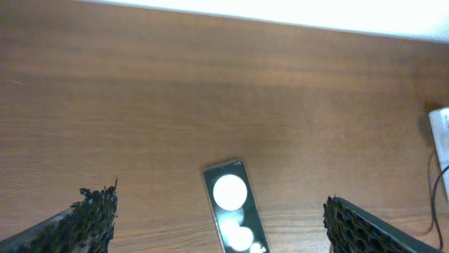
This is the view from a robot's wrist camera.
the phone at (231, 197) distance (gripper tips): 0.292 meters
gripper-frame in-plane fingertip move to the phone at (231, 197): 0.012 meters to the right; 0.198 meters down
